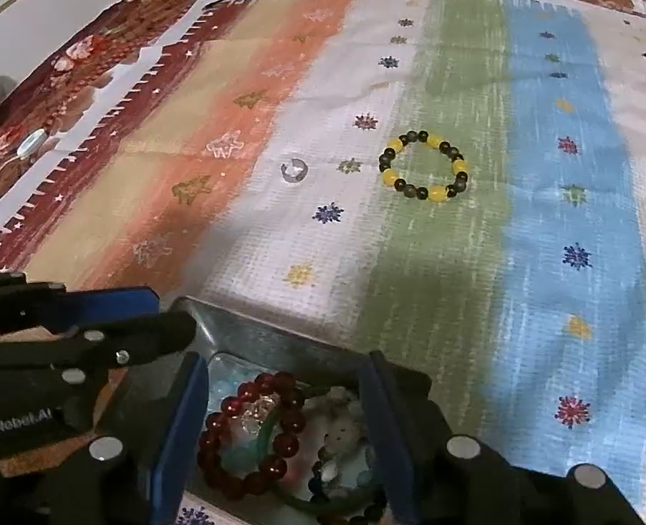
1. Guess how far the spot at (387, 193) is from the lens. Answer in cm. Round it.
approx. 34 centimeters
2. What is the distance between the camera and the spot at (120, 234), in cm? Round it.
approx. 36 centimeters
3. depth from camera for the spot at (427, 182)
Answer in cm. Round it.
approx. 34 centimeters
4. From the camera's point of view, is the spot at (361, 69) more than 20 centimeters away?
yes
